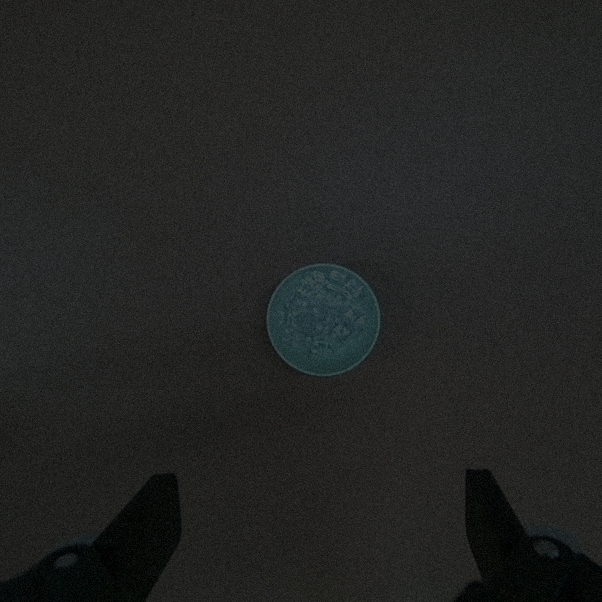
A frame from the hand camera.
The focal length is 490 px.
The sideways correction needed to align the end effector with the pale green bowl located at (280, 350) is eight centimetres to the left.
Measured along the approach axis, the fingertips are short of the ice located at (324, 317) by forty-four centimetres.
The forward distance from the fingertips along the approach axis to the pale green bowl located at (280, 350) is forty-two centimetres.
